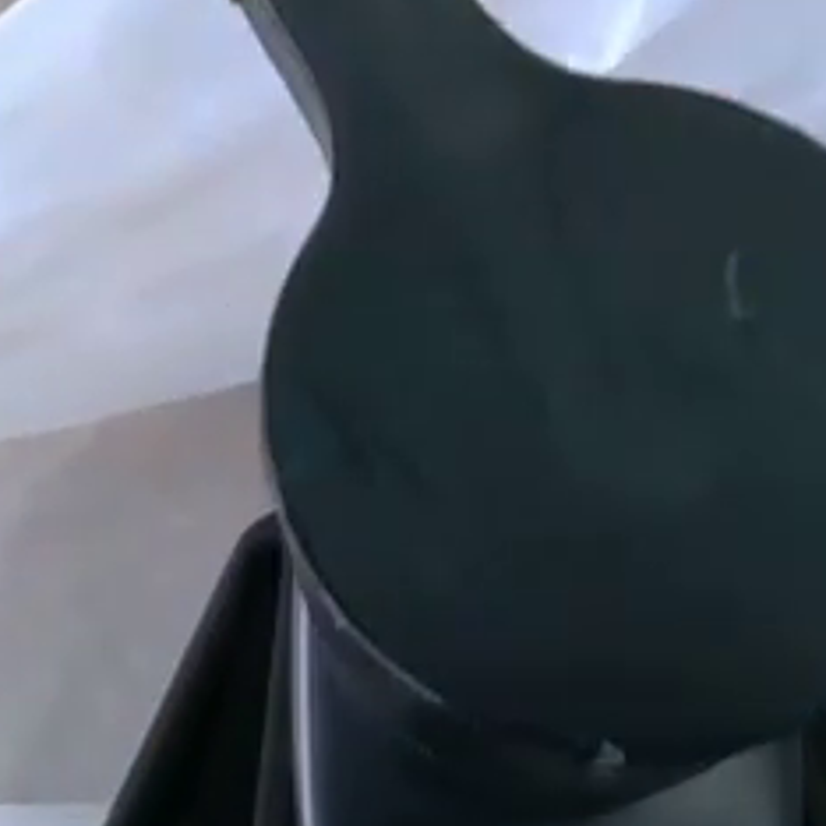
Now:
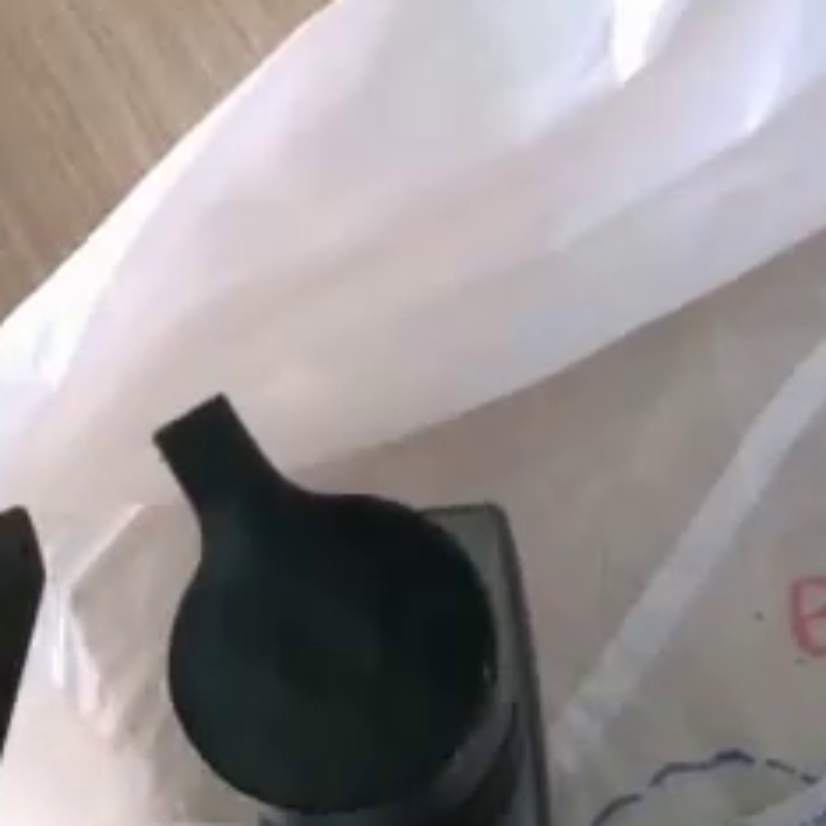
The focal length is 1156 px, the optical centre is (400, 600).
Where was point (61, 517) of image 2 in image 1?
out of view
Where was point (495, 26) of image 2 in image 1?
out of view
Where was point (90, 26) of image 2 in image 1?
out of view
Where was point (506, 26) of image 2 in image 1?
out of view
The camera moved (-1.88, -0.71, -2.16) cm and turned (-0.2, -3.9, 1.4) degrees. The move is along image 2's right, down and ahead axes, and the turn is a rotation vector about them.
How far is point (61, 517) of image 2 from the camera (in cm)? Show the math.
Match in image 1: out of view, so can't triangulate
Depth by eye ~ 23.5 cm
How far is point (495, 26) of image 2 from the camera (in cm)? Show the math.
Match in image 1: out of view, so can't triangulate
Depth by eye ~ 21.3 cm
